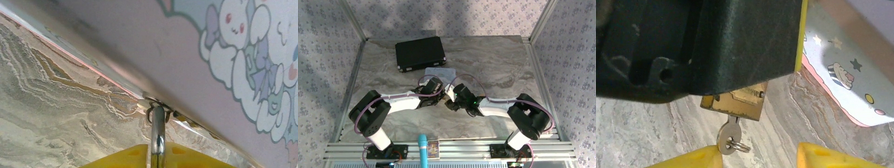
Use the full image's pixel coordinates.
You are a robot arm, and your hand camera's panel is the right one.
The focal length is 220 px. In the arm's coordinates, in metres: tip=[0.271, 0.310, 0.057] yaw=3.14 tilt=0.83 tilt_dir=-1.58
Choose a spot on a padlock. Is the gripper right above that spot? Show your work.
Padlock: at (737, 100)
Going straight down, the gripper lands at: (759, 156)
Offset right in the picture ≈ -0.009 m
Offset up in the picture ≈ 0.021 m
Picture right, in the arm's axes = (cos(yaw), sin(yaw)) = (cos(3.14), sin(3.14)) = (-1.000, 0.002)
Picture up, in the arm's axes = (-sin(yaw), cos(yaw)) = (-0.002, -1.000)
Move = offset right × picture right + offset up × picture up = -0.009 × (-1.000, 0.002) + 0.021 × (-0.002, -1.000) = (0.009, -0.021) m
Goal = tip + move = (0.271, 0.310) + (0.009, -0.021) = (0.280, 0.289) m
Length of the move = √(0.009² + (-0.021)²) = 0.023 m
Lined up (within 0.02 m)? 0.023 ≥ 0.02, so no
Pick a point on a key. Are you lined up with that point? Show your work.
Key: at (728, 138)
Going straight down, the gripper lands at: (759, 156)
Offset right in the picture ≈ -0.014 m
Offset up in the picture ≈ 0.008 m
Picture right, in the arm's axes = (cos(yaw), sin(yaw)) = (cos(3.14), sin(3.14)) = (-1.000, 0.002)
Picture up, in the arm's axes = (-sin(yaw), cos(yaw)) = (-0.002, -1.000)
Move = offset right × picture right + offset up × picture up = -0.014 × (-1.000, 0.002) + 0.008 × (-0.002, -1.000) = (0.014, -0.008) m
Goal = tip + move = (0.271, 0.310) + (0.014, -0.008) = (0.285, 0.302) m
Length of the move = √(0.014² + (-0.008)²) = 0.016 m
Lined up (within 0.02 m)? 0.016 < 0.02, so yes
